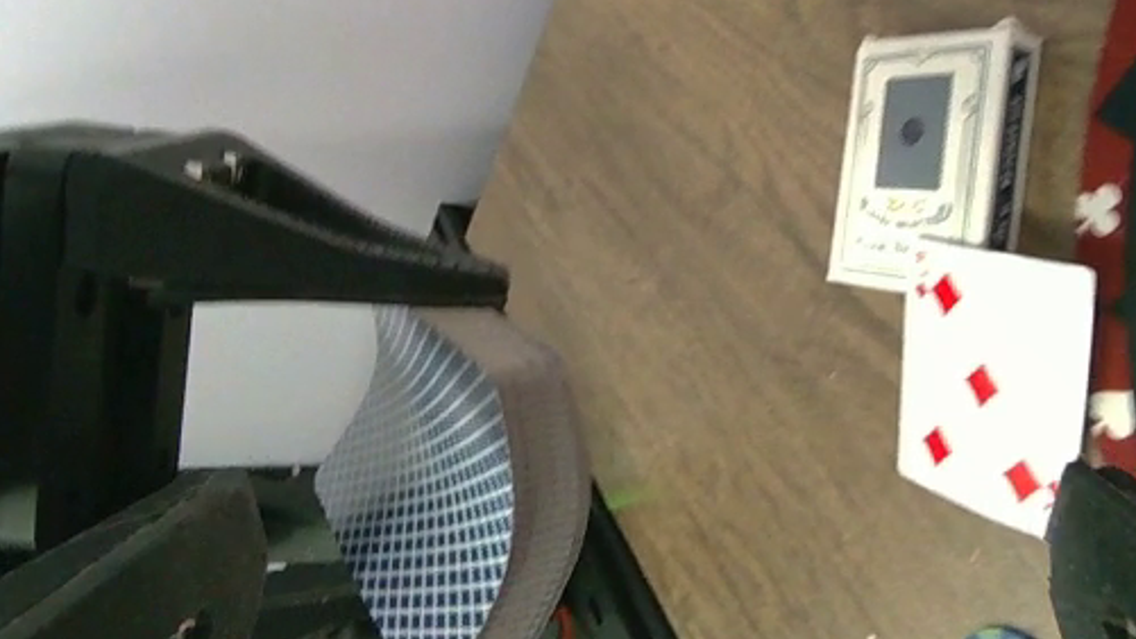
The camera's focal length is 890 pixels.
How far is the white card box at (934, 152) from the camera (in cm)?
32.1
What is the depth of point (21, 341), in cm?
14.4
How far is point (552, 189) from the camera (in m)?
0.56
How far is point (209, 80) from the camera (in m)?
0.59
